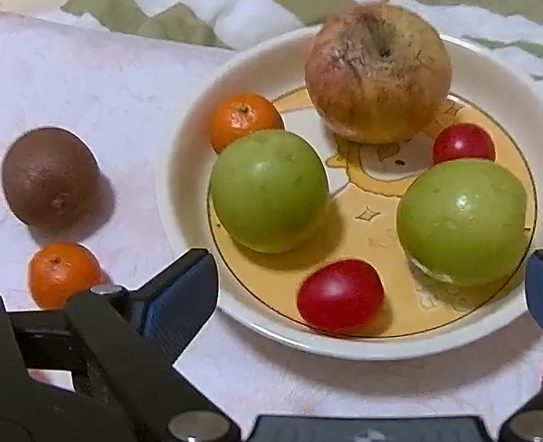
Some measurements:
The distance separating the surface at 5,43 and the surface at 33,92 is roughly 8 cm.
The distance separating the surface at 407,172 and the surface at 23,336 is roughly 23 cm.
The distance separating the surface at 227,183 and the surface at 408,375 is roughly 11 cm.
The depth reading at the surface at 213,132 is 29 cm.
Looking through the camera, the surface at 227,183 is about 25 cm away.
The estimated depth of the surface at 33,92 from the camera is 36 cm.
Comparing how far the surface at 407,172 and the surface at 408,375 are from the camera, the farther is the surface at 407,172.
